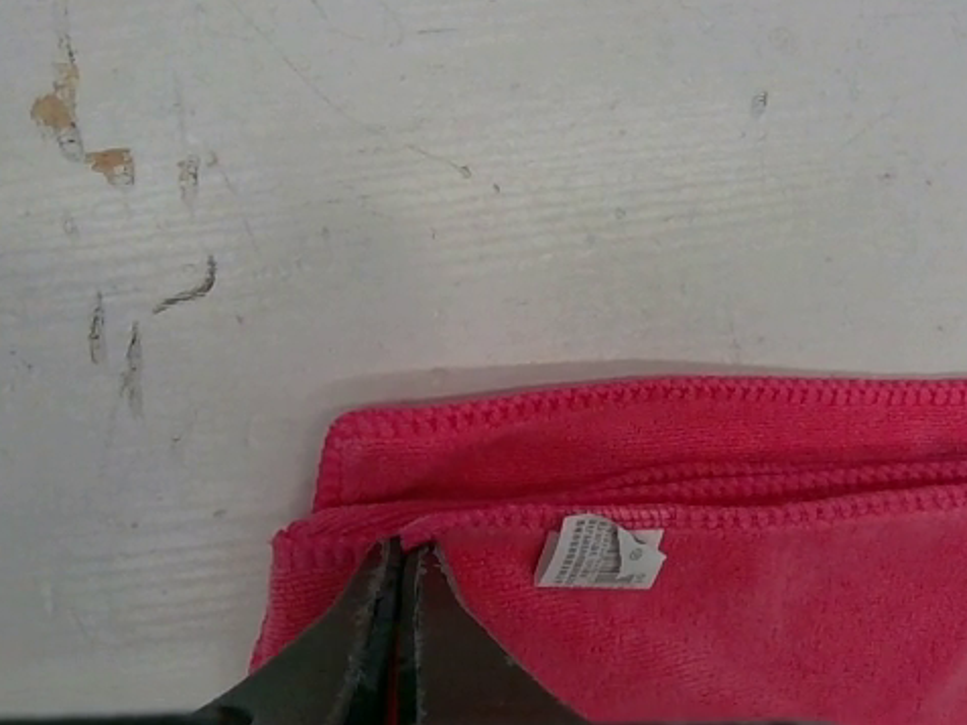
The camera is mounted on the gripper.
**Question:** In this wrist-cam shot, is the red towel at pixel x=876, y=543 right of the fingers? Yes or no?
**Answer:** Yes

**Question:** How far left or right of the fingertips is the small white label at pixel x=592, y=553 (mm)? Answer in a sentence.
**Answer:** The left/right gap between the gripper fingers and the small white label at pixel x=592, y=553 measures 38 mm right.

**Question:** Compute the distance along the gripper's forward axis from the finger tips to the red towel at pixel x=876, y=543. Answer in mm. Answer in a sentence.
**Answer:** The approach-axis offset between the TCP and the red towel at pixel x=876, y=543 is 18 mm.

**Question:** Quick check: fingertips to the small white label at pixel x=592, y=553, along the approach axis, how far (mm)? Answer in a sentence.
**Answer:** The gripper's remaining advance to be level with the small white label at pixel x=592, y=553 is 10 mm.

